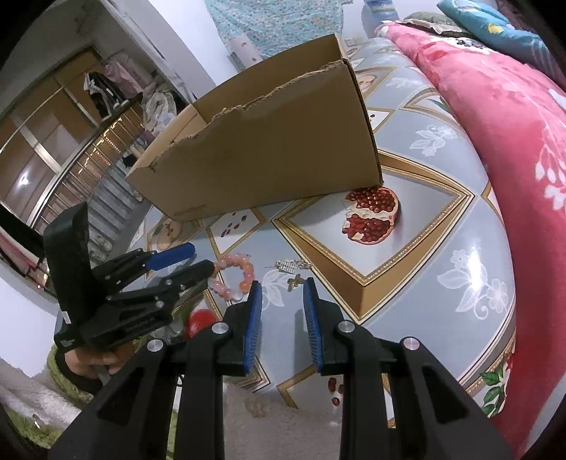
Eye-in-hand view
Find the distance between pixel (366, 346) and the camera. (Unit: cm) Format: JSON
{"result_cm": 6.4}
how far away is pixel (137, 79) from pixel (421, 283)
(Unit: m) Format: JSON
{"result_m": 2.857}
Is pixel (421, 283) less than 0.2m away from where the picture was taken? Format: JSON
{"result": true}
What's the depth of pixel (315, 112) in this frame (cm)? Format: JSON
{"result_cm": 13.1}
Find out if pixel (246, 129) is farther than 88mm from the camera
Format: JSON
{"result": true}
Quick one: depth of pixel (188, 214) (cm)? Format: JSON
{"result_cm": 28.7}
